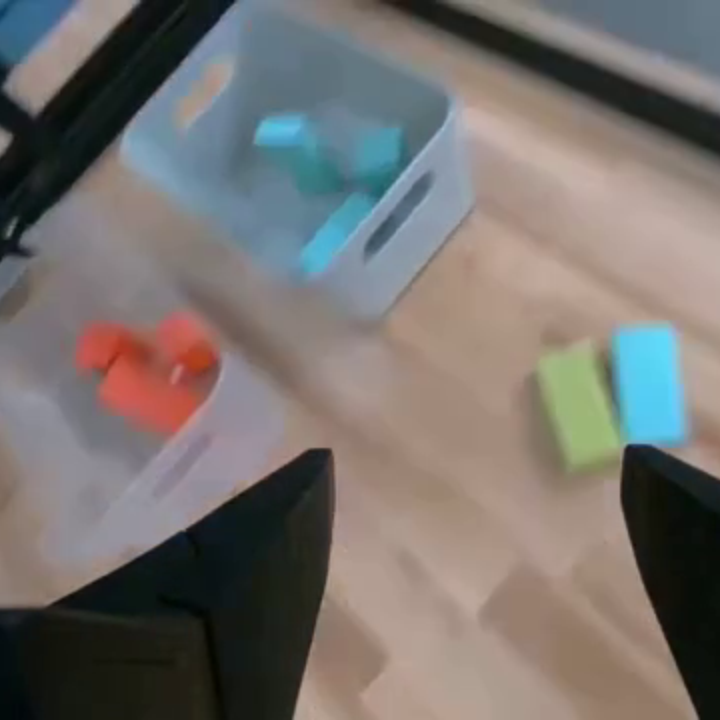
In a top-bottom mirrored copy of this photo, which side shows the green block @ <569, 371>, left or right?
right
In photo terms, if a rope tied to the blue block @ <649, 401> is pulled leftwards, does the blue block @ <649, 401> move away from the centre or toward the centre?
toward the centre
